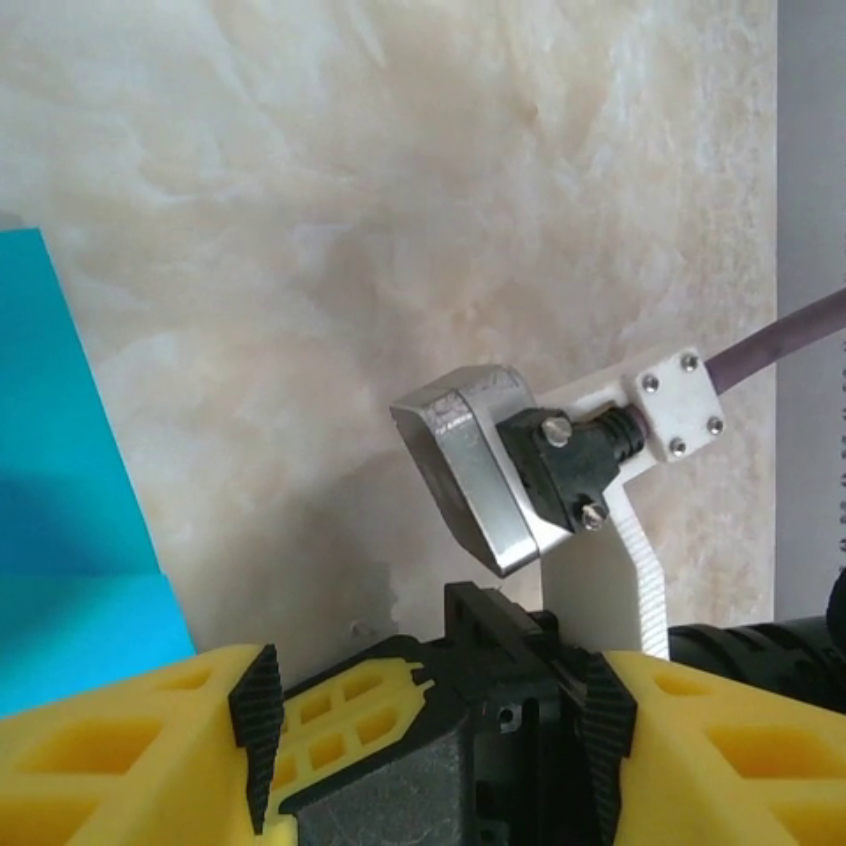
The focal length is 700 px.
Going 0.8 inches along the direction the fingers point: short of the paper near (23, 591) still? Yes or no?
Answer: Yes.
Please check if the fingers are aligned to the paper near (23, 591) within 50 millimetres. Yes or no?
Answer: No.
